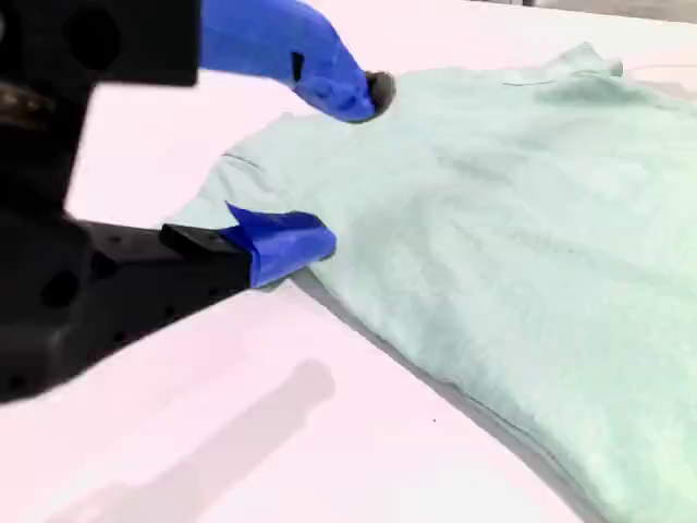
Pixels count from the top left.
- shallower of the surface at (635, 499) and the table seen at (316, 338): surface at (635, 499)
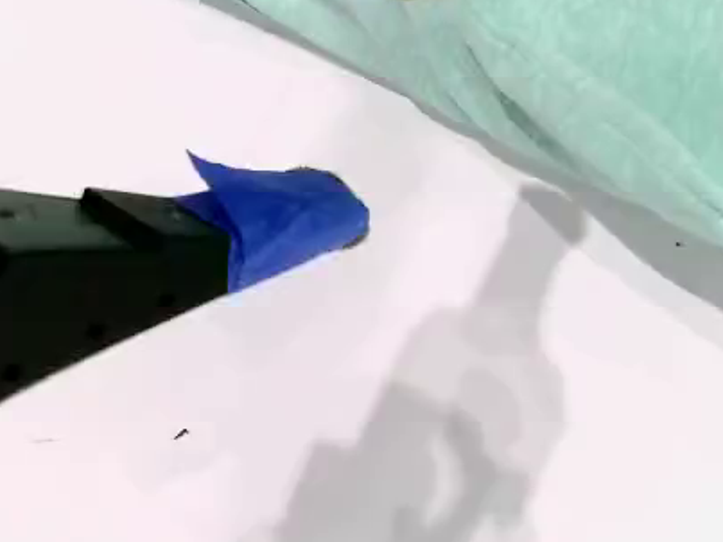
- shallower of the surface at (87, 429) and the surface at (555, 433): surface at (555, 433)
